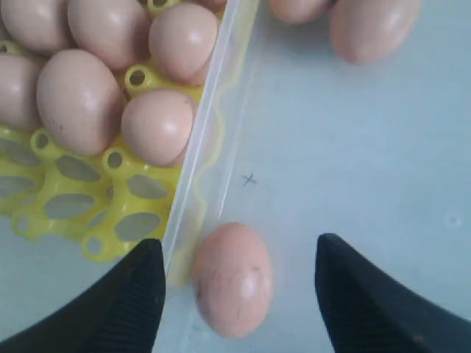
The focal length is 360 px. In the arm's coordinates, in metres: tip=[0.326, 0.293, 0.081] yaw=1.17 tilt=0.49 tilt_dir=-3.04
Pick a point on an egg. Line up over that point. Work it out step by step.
Egg: at (234, 279)
Going straight down, the gripper lands at: (274, 230)
Error right in the image ~ -0.015 m
Error up in the image ~ -0.019 m
Image right, in the arm's axes = (cos(yaw), sin(yaw)) = (cos(1.17), sin(1.17)) = (0.390, 0.921)
Image up, in the arm's axes = (-sin(yaw), cos(yaw)) = (-0.921, 0.390)
Move = error right * image right + error up * image up = -0.015 * (0.390, 0.921) + (-0.019) * (-0.921, 0.390) = (0.012, -0.021) m
New position = tip + move = (0.326, 0.293) + (0.012, -0.021) = (0.338, 0.272) m
Distance to move = sqrt(0.012**2 + (-0.021)**2) = 0.024 m
Already lined up (within 0.02 m)? 0.024 >= 0.02, so no
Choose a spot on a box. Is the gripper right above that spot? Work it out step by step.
Box: at (214, 110)
Going straight down, the gripper lands at: (274, 230)
Error right in the image ~ -0.028 m
Error up in the image ~ 0.066 m
Image right, in the arm's axes = (cos(yaw), sin(yaw)) = (cos(1.17), sin(1.17)) = (0.390, 0.921)
Image up, in the arm's axes = (-sin(yaw), cos(yaw)) = (-0.921, 0.390)
Move = error right * image right + error up * image up = -0.028 * (0.390, 0.921) + 0.066 * (-0.921, 0.390) = (-0.072, 0.000) m
New position = tip + move = (0.326, 0.293) + (-0.072, 0.000) = (0.254, 0.293) m
Distance to move = sqrt((-0.072)**2 + 0.000**2) = 0.072 m
Lined up (within 0.02 m)? 0.072 >= 0.02, so no
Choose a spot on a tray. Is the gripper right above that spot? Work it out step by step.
Tray: at (44, 213)
Going straight down, the gripper lands at: (274, 230)
Error right in the image ~ -0.129 m
Error up in the image ~ 0.009 m
Image right, in the arm's axes = (cos(yaw), sin(yaw)) = (cos(1.17), sin(1.17)) = (0.390, 0.921)
Image up, in the arm's axes = (-sin(yaw), cos(yaw)) = (-0.921, 0.390)
Move = error right * image right + error up * image up = -0.129 * (0.390, 0.921) + 0.009 * (-0.921, 0.390) = (-0.059, -0.115) m
New position = tip + move = (0.326, 0.293) + (-0.059, -0.115) = (0.267, 0.178) m
Distance to move = sqrt((-0.059)**2 + (-0.115)**2) = 0.129 m
Lined up (within 0.02 m)? 0.129 >= 0.02, so no
